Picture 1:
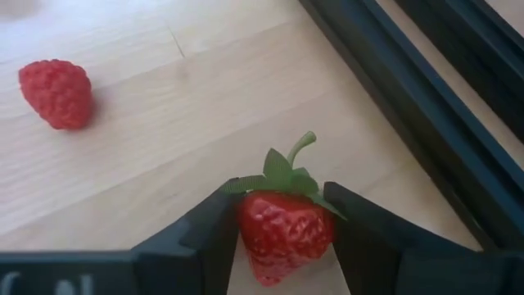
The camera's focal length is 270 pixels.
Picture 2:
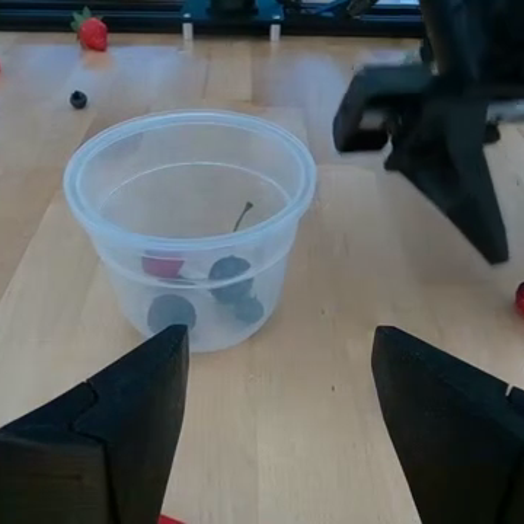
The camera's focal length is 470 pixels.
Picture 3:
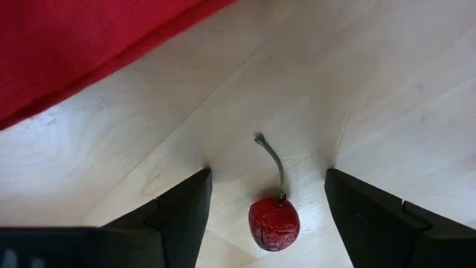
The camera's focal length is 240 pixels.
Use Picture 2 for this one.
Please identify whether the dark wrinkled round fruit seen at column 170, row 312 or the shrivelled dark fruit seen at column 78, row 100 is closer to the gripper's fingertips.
the dark wrinkled round fruit
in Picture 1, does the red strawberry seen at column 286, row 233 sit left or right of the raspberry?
right
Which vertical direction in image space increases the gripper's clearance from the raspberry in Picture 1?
down
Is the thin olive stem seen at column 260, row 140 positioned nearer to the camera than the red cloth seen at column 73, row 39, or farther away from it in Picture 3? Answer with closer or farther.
farther
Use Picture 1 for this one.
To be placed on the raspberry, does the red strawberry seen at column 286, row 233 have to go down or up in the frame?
up
